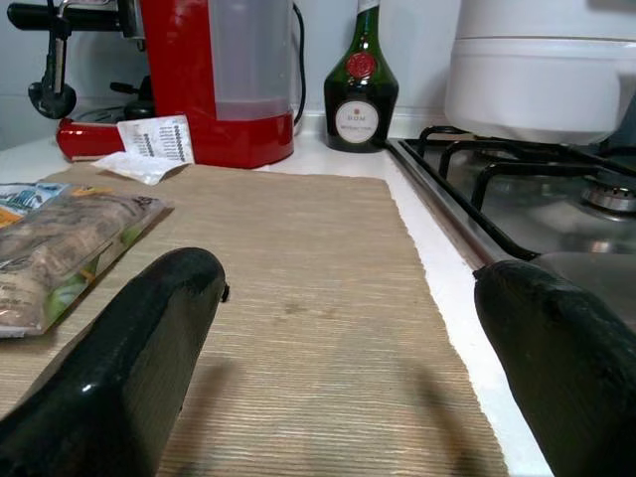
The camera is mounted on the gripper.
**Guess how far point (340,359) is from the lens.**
15.5 cm.

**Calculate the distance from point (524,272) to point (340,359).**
8.8 cm.

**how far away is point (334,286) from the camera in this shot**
20.5 cm.

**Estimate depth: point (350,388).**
14.2 cm.

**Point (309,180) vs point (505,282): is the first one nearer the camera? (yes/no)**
No.

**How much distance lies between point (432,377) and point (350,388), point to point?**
3.2 cm.

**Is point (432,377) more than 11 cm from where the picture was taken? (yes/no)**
Yes.

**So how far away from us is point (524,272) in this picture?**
8.4 cm.

